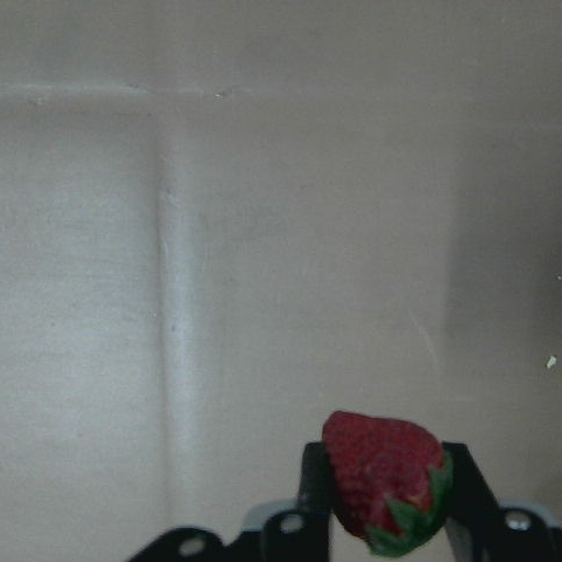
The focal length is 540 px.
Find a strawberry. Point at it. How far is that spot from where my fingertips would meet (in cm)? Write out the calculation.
Where the fingertips would meet: at (387, 478), depth ≈ 16.0 cm
Strawberry: at (392, 468), depth ≈ 13.1 cm
Forward = object depth - fingertip depth = 13.1 - 16.0 = -2.9 cm
Right of the fingertips ≈ -0.1 cm
Down from the fingertips ≈ -1.3 cm
Straight-line distance = sqrt(forward^2 + right^2 + down^2) = sqrt((-2.9)^2 + (-0.1)^2 + (-1.3)^2) = 3.2 cm
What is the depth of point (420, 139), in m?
0.22
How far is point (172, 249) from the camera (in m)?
0.23
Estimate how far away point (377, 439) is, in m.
0.14
